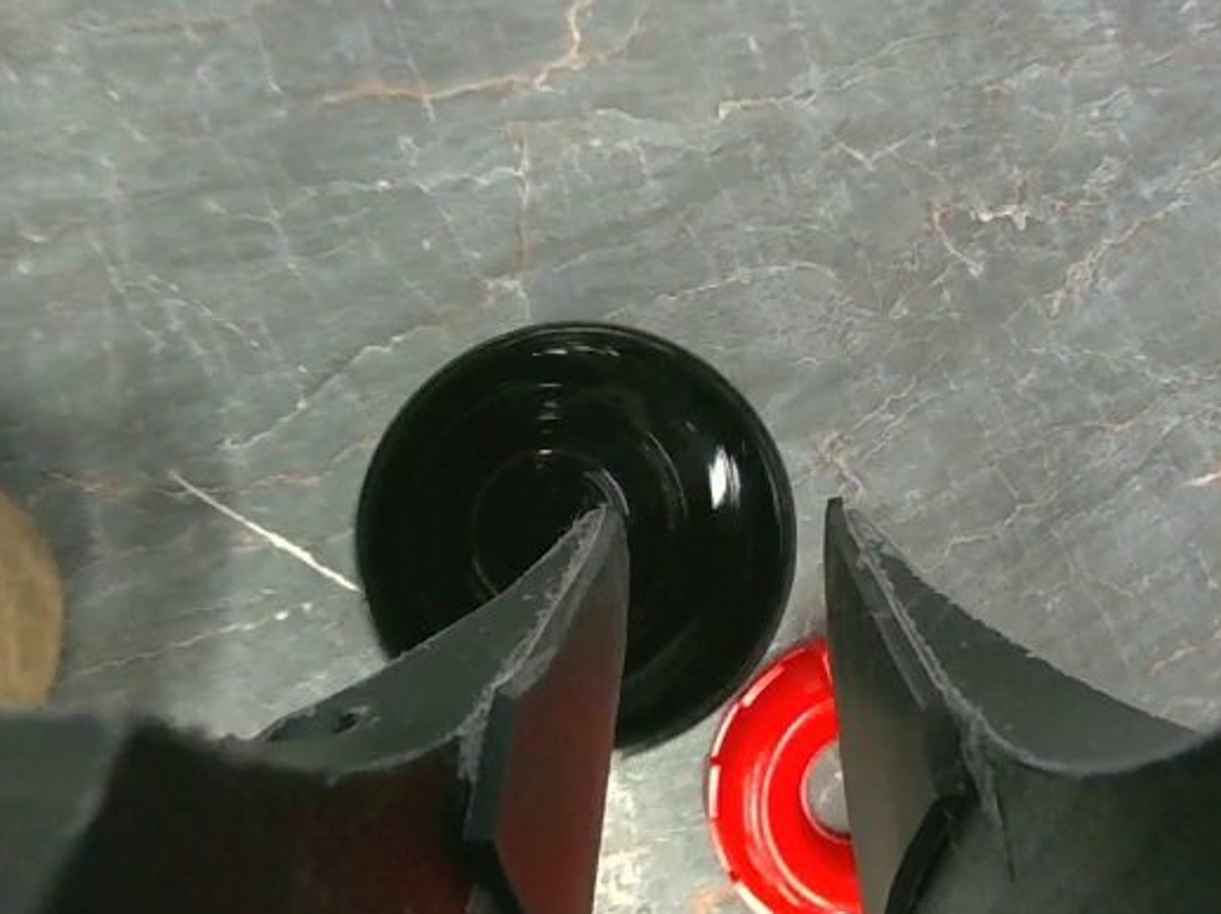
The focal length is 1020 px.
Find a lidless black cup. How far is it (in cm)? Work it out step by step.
Pixel: (576, 418)
Edge pixels: (382, 435), (786, 604)
Span in the image = sqrt((786 - 382)^2 + (604 - 435)^2) = 438 px
Physical span ≈ 8.9 cm
Depth = focal length * physical span / span in the image = 1020 * 8.9 / 438 = 20.7 cm
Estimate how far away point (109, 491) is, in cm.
28.1
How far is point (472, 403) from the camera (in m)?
0.21
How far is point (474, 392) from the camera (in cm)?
20.5
